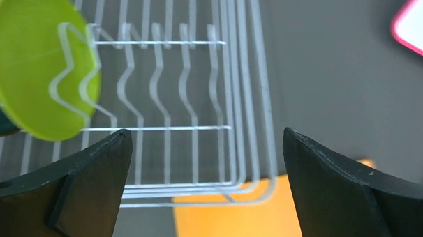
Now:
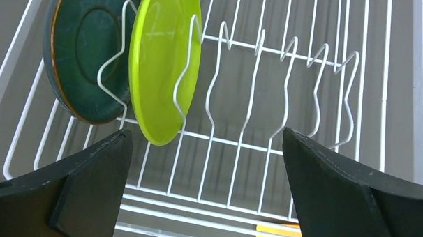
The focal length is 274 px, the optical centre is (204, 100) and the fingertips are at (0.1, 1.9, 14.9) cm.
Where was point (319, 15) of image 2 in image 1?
[200, 2]
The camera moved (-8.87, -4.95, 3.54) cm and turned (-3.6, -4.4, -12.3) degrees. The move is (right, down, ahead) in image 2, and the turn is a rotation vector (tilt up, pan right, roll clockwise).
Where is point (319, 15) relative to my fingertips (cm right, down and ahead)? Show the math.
Match in image 1: (200, 2)
Lens distortion: small
Corrected for the turn = (200, 2) rotated by (3.6, 4.4, 12.3) degrees = (245, -15)
Parallax in x = 245 - 319 = -74 px
Pixels from centre = 245 - 204 = 41 px
Depth = (focal length × move right - pixels from centre × move ahead) / parallax = (274 × (-8.87) - 41 × 3.54) / (-74) = (-2430.38 - 145.14) / (-74) = -2575.52 / (-74) = 34.8 cm
Right of the camera ≈ 14.8 cm
Down from the camera ≈ -10.9 cm
From the fingertips = (right, down, depth) - fingertips = (14.8, -10.9, 34.8) - (0.1, 1.9, 14.9) = (14.7, -12.8, 19.9) cm
Between the fingers? no
